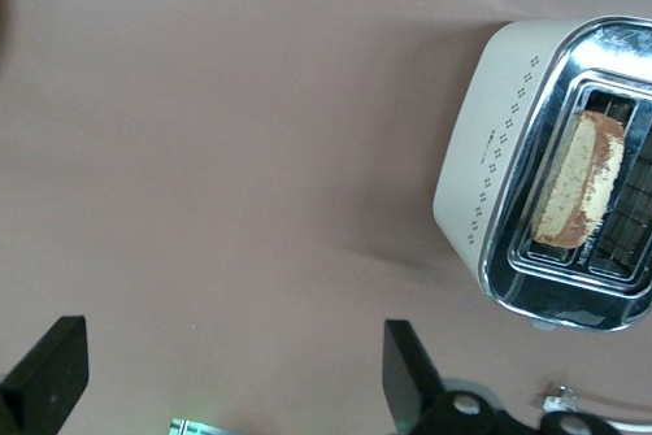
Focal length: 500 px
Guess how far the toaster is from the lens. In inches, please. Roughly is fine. 15 inches
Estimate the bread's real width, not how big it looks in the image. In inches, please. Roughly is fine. 2 inches
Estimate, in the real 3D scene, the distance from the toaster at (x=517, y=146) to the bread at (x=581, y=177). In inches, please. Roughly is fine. 2 inches
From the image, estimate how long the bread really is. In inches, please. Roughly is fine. 4 inches
